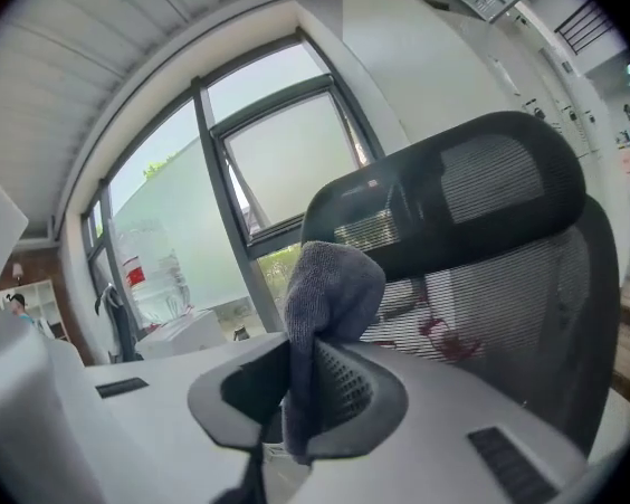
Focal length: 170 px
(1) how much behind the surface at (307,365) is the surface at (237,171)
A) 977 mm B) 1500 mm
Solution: A
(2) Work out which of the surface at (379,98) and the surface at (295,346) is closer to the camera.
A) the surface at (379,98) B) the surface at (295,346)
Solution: B
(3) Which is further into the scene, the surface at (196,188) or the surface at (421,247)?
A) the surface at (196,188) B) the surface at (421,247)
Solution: A
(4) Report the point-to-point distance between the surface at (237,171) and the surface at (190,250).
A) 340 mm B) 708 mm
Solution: B
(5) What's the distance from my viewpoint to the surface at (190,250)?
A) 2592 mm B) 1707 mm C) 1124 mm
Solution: C
